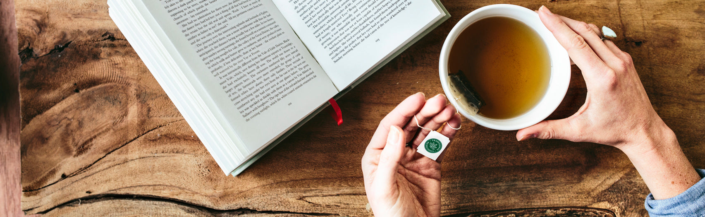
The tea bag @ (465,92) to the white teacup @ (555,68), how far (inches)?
Roughly 3.4 inches in a straight line.

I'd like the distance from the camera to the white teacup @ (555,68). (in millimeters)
Depth: 380 millimeters.

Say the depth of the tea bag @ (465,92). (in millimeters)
Depth: 373 millimeters.

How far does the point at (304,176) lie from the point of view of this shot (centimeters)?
I'd estimate 41.4 centimeters.

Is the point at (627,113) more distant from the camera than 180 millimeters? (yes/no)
Yes

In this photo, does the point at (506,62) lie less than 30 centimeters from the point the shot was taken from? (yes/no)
No

